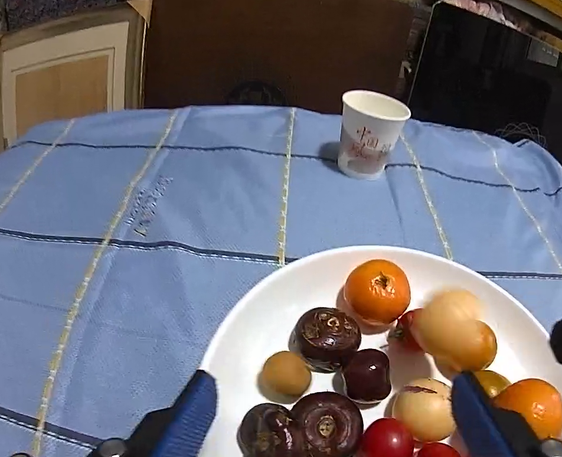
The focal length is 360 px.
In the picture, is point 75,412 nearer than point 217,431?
No

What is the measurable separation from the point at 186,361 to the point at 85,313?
0.09 meters

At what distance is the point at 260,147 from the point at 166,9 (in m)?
0.88

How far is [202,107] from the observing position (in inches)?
18.83

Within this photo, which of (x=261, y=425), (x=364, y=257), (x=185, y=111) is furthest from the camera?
(x=185, y=111)

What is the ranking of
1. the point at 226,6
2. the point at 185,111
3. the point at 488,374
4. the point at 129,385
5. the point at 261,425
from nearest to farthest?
1. the point at 261,425
2. the point at 488,374
3. the point at 129,385
4. the point at 185,111
5. the point at 226,6

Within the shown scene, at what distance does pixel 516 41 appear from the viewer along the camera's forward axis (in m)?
0.90

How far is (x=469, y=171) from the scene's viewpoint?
1.446 feet

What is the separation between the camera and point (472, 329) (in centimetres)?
19.2

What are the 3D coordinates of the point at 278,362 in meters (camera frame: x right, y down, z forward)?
(-0.003, 0.073, 0.190)

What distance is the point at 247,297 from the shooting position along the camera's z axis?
21.2cm

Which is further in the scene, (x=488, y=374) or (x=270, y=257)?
(x=270, y=257)

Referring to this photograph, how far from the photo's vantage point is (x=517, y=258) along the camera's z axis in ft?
1.05

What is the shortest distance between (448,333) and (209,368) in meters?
0.14

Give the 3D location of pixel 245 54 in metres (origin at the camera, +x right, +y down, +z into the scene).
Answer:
(-0.125, -0.552, 1.052)

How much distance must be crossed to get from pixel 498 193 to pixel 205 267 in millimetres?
375

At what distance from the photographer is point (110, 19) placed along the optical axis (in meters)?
0.92

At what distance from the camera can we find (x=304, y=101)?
114.9 centimetres

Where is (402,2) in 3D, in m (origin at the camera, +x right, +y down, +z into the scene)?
(0.349, -0.738, 0.952)

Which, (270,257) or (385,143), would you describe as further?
(385,143)

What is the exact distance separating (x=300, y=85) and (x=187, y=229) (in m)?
0.94

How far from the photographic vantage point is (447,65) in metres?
1.00

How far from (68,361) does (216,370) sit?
0.387 feet
